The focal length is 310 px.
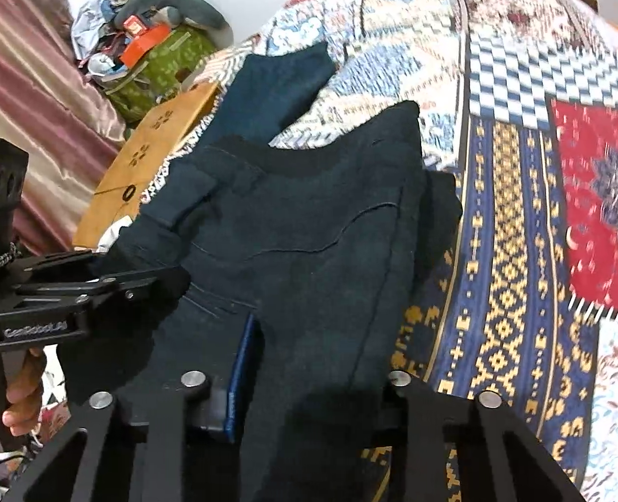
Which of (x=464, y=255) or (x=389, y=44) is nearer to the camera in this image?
(x=464, y=255)

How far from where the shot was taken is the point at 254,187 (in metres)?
0.182

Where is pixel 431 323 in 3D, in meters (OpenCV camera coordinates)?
(0.063, 0.037, 0.147)

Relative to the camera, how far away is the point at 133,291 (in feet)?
0.467

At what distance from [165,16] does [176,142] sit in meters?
1.107

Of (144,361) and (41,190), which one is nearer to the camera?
(144,361)

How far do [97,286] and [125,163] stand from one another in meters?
0.735

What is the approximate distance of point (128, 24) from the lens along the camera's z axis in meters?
0.983

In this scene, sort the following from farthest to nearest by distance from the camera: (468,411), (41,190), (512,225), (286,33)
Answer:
(41,190), (286,33), (512,225), (468,411)

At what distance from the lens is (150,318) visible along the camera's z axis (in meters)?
0.165

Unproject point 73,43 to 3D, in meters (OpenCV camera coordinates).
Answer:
(-1.393, -1.252, 1.107)

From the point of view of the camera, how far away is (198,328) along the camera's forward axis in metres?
0.156

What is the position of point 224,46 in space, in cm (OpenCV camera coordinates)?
(-46.8, -117.0, 142.8)

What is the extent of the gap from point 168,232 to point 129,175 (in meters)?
0.608

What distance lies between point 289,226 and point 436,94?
208mm

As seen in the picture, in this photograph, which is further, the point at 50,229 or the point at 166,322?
the point at 50,229

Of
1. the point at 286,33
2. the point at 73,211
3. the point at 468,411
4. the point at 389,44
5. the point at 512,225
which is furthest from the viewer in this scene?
the point at 73,211

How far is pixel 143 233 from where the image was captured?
0.574 ft

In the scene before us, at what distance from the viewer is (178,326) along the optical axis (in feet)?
0.524

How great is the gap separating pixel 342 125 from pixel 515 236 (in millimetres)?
160

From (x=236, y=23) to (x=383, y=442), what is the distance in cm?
178.7

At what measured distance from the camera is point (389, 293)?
0.092m

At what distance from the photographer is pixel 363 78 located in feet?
0.916
